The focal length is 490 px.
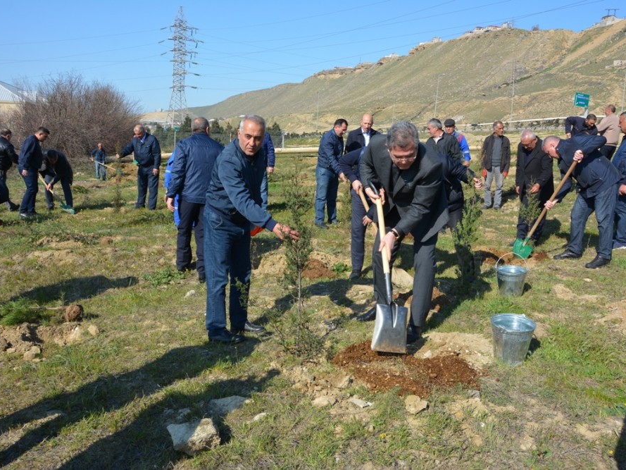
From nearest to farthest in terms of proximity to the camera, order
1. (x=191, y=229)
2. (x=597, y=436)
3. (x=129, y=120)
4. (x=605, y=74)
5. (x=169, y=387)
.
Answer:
(x=597, y=436)
(x=169, y=387)
(x=191, y=229)
(x=129, y=120)
(x=605, y=74)

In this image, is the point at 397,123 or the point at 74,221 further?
the point at 74,221

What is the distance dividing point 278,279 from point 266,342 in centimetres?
61

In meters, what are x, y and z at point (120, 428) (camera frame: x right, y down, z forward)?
(-1.31, 1.32, 3.39)

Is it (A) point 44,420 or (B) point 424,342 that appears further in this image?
(B) point 424,342

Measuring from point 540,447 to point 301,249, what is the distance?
7.45 ft

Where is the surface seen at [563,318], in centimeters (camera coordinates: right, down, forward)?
(264, 88, 514)

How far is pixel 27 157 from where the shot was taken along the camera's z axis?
10.7 m

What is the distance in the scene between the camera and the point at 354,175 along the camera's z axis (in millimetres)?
6250

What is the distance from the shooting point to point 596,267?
681cm

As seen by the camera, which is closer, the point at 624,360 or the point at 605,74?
the point at 624,360

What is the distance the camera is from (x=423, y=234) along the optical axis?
4.52m

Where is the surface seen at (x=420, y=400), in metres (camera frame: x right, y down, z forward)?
(0.76, 1.18, 3.51)

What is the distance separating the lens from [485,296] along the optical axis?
5.70 m

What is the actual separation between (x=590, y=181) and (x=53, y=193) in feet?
36.7

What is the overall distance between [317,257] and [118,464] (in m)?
4.57

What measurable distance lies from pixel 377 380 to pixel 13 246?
7.36 metres

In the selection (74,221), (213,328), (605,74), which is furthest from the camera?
(605,74)

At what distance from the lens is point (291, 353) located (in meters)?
4.33

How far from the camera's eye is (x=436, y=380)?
3.82 meters

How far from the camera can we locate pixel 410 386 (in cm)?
371

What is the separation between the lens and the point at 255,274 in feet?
22.8

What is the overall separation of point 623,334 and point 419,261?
211cm
